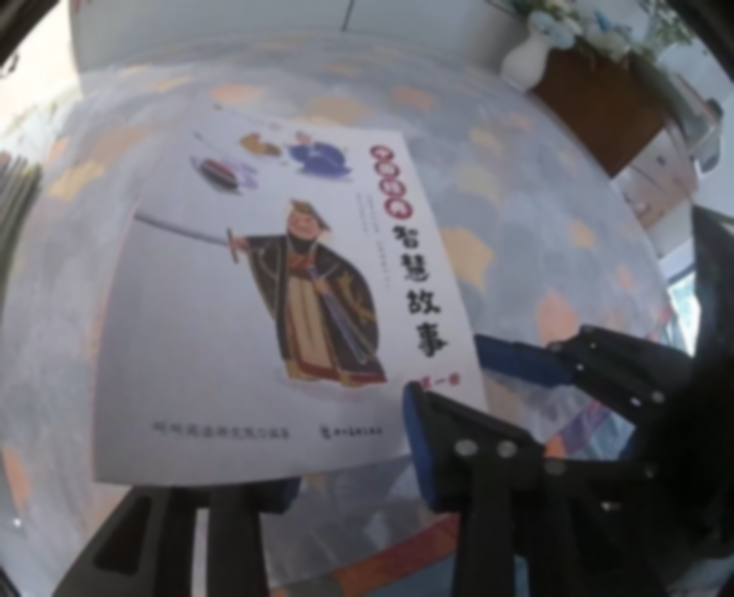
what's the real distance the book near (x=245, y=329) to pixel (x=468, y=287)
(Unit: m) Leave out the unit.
0.126
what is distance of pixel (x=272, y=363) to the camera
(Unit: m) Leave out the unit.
0.109
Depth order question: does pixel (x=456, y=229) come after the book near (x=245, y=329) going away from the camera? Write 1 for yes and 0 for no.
1
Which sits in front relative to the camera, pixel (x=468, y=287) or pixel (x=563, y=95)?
pixel (x=468, y=287)
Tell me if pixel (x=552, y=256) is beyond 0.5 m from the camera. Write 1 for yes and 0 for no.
0
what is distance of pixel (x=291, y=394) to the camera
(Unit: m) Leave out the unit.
0.107
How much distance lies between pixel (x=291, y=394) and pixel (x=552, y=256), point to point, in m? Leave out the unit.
0.228
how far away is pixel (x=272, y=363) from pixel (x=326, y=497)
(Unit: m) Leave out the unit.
0.061
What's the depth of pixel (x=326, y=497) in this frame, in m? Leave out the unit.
0.105
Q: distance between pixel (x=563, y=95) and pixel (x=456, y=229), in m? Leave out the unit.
0.695
